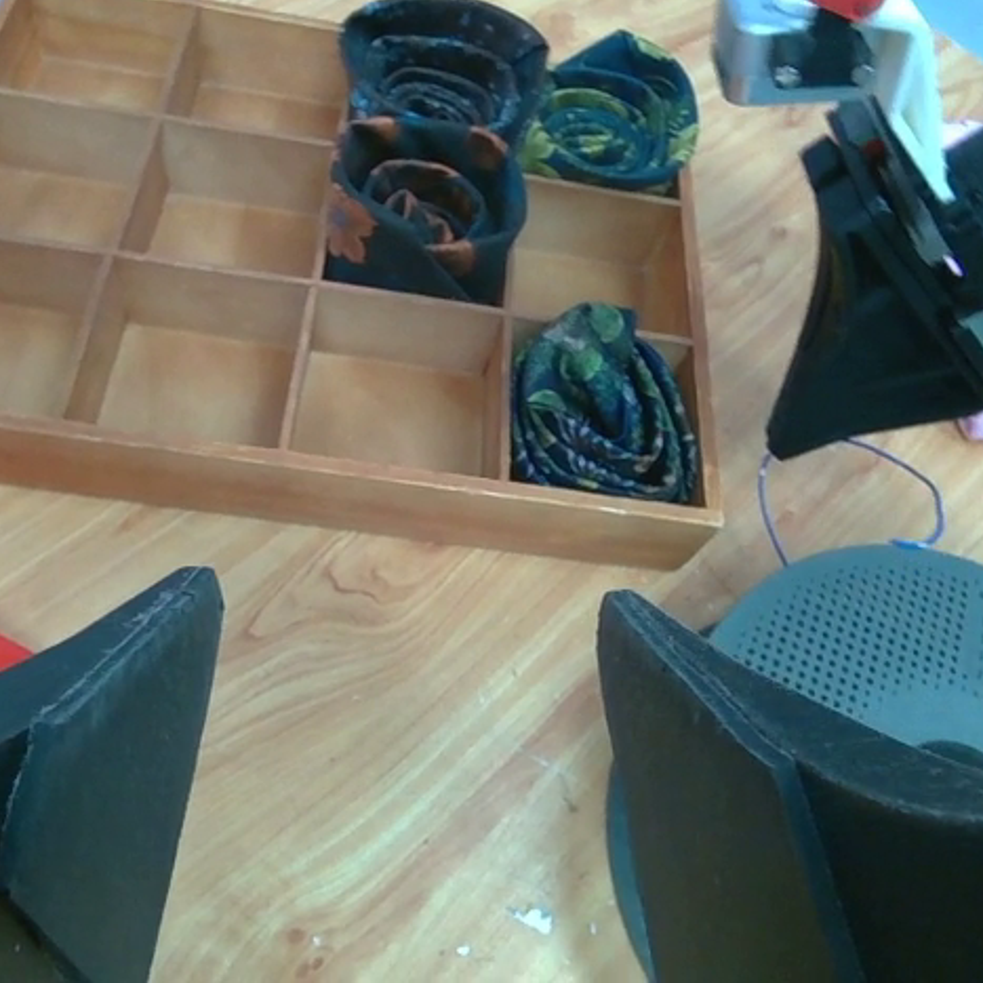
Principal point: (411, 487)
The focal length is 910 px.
What translation, in centimetres, carries the fingertip point onto the perforated dark grey spool? Express it along the camera axes: x right, y down, z forward.
Answer:
(17.4, 3.4, 17.1)
